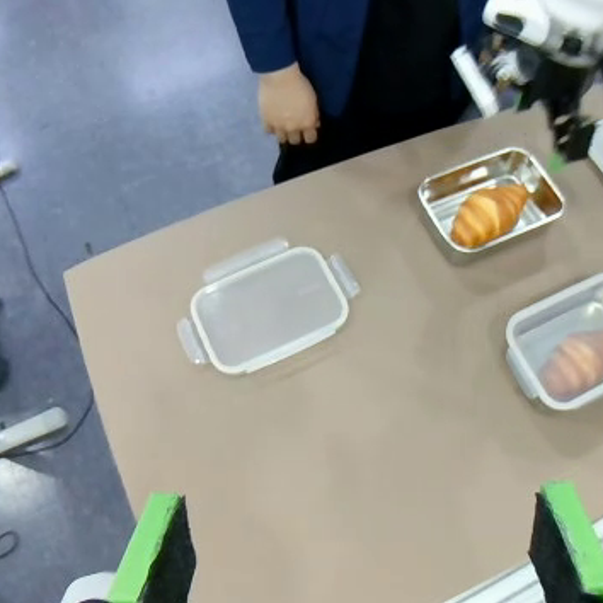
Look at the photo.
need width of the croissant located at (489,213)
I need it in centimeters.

Approx. 6.9 cm

